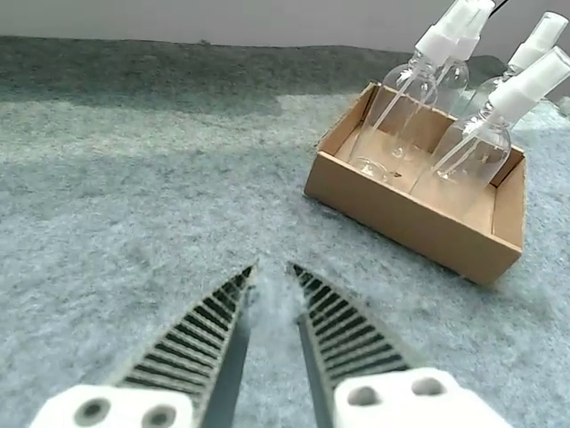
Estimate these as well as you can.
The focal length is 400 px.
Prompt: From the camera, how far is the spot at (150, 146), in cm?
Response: About 31.5 cm

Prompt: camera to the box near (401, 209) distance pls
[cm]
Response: About 28.2 cm

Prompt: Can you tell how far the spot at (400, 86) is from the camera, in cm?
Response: About 29.4 cm

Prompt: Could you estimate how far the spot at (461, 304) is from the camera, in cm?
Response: About 27.5 cm

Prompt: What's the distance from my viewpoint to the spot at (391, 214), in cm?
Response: About 28.8 cm

